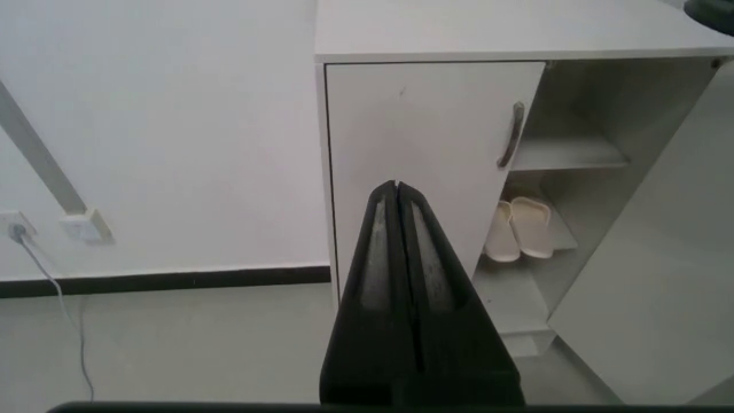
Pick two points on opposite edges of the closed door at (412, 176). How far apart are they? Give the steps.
Physical size ≈ 22.8 cm
Opposite edges: (332, 178), (506, 175)
Size in the image = sqrt((506 - 332)^2 + (178 - 175)^2) = 174 px
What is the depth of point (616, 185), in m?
0.623
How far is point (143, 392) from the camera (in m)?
0.822
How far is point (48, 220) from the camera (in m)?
0.830
